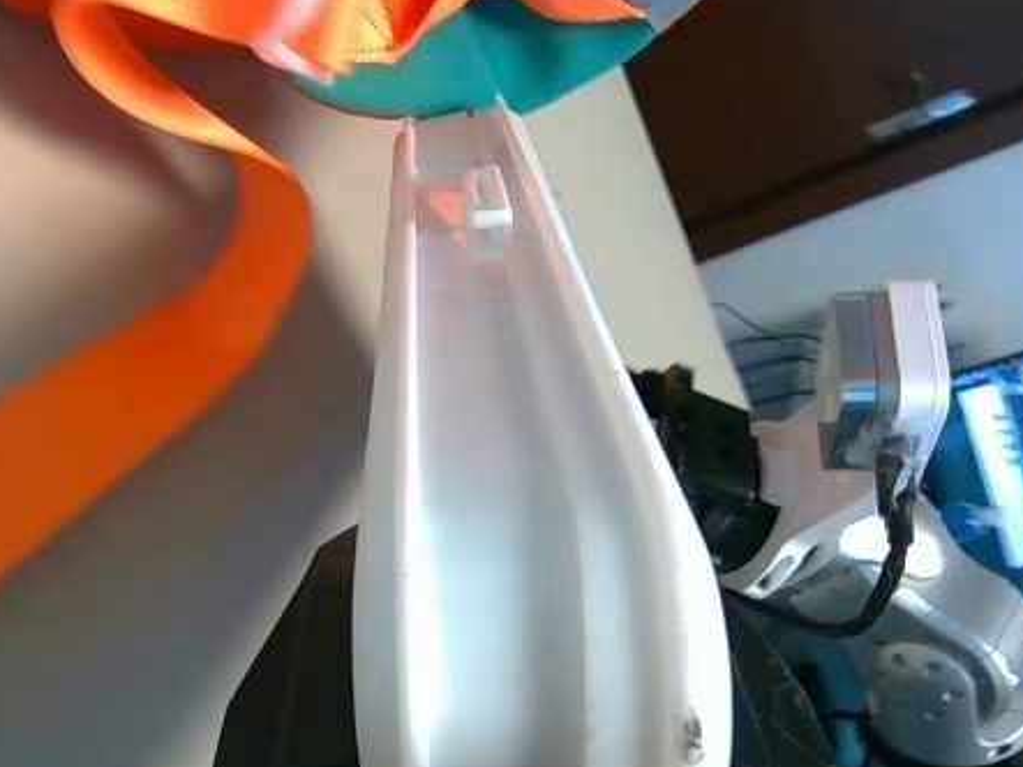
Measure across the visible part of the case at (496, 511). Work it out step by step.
Actual span: about 3.1 cm
Edge pixels: (361, 515), (689, 507)
Span in the image = sqrt((689 - 361)^2 + (515 - 507)^2) = 328 px
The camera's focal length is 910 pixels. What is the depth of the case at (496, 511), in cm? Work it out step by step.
Distance = focal length * actual span / span in the image = 910 * 3.1 / 328 = 8.6 cm
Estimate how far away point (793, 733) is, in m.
0.081
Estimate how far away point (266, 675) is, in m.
0.091
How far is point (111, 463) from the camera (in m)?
0.181
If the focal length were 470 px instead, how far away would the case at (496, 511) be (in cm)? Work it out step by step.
Distance = focal length * actual span / span in the image = 470 * 3.1 / 328 = 4.4 cm
